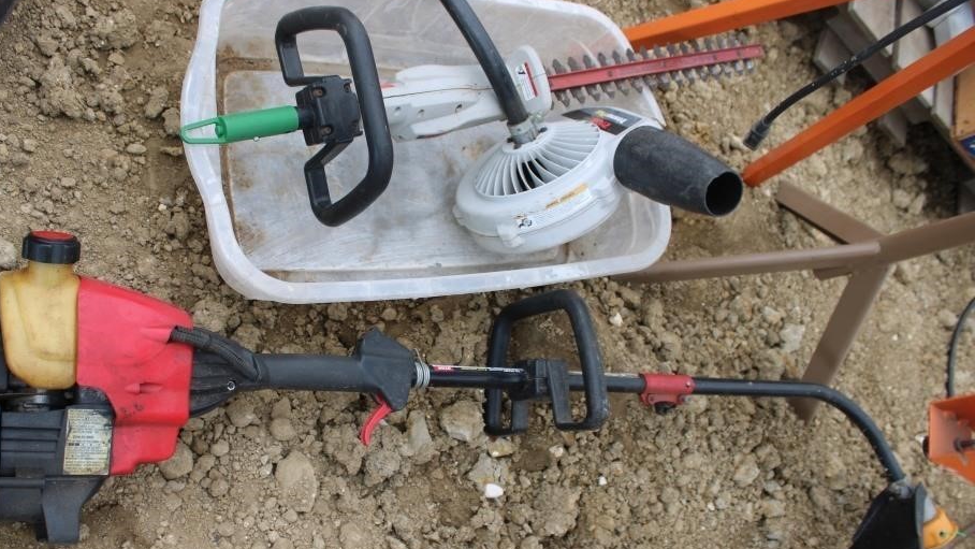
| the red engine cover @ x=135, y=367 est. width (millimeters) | 120 |
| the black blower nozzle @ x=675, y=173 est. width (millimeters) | 77 |
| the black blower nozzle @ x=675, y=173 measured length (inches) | 6.1 |
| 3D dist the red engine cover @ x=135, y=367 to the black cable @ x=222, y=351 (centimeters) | 9.2 |
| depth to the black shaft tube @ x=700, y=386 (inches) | 69.6 |
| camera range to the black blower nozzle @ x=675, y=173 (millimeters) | 1594 |
